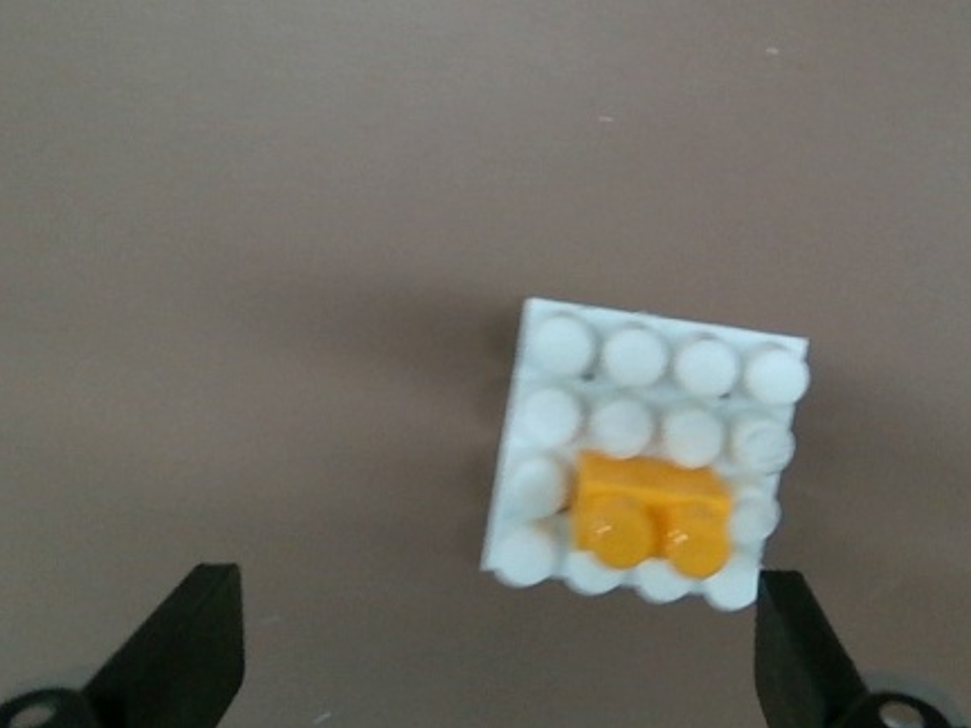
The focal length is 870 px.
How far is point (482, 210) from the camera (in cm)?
37.7
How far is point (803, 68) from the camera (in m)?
0.378
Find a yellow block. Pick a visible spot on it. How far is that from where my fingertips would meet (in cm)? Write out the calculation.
Where the fingertips would meet: at (503, 586), depth ~ 16.4 cm
Yellow block: at (652, 513), depth ~ 34.7 cm
Forward = object depth - fingertip depth = 34.7 - 16.4 = 18.3 cm
Right of the fingertips ~ 4.8 cm
Down from the fingertips ~ 4.0 cm
Straight-line distance = sqrt(forward**2 + right**2 + down**2) = sqrt(18.3**2 + 4.8**2 + 4.0**2) = 19.3 cm
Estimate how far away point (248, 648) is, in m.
0.400
